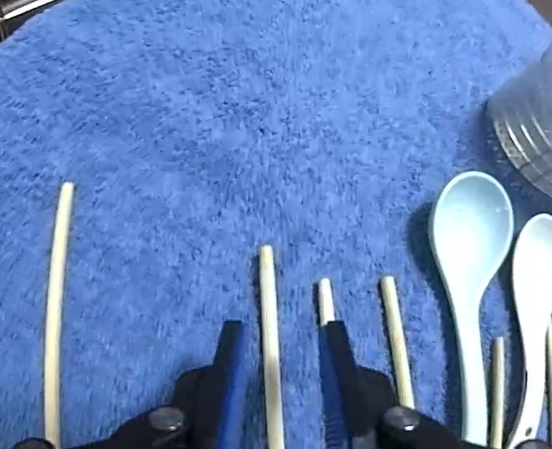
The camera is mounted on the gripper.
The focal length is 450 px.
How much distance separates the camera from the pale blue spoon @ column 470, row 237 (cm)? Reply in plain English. Seen from the camera, the pale blue spoon @ column 470, row 237 lies at a depth of 19.1 centimetres.
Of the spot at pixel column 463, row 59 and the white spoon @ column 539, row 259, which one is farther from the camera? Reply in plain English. For the white spoon @ column 539, row 259 versus the spot at pixel column 463, row 59, the deeper object is the spot at pixel column 463, row 59.
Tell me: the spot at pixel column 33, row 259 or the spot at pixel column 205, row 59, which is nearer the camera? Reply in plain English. Of the spot at pixel column 205, row 59 and the spot at pixel column 33, row 259, the one nearer the lens is the spot at pixel column 33, row 259.
